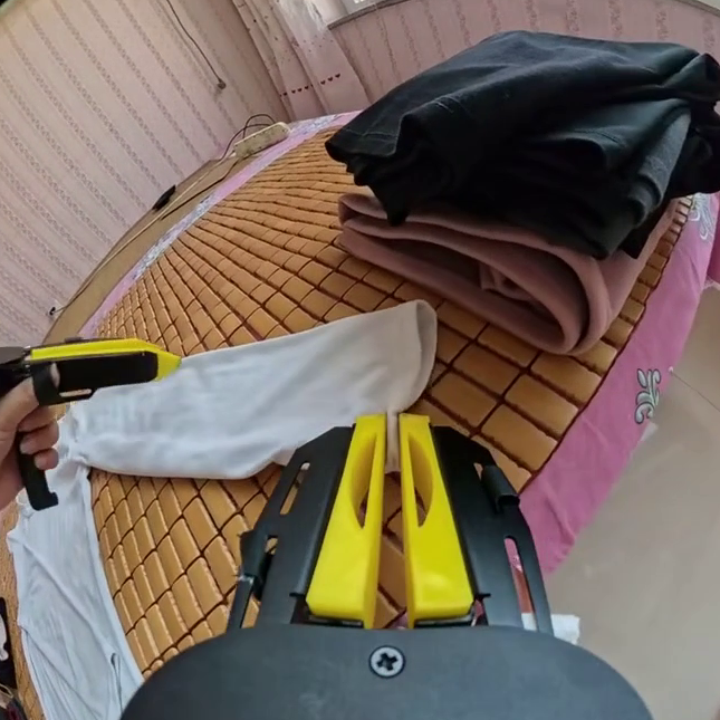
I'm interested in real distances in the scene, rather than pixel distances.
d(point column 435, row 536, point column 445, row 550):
0.5 cm.
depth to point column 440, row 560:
5.8 cm.
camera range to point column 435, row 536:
6.4 cm.
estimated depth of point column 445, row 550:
6.0 cm.
